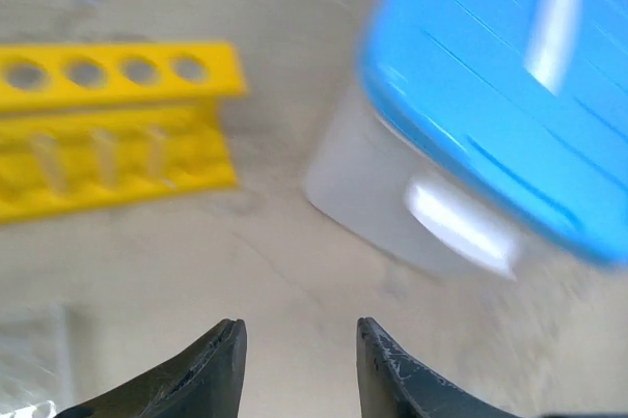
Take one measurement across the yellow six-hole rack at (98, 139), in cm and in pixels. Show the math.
Physical span ≈ 11.2 cm
Edges: (60, 45), (62, 212)
Span in the image = √((62 - 60)² + (212 - 45)²) = 167 px
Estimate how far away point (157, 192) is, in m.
0.346
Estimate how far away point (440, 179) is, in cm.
27.6
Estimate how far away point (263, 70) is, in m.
0.428
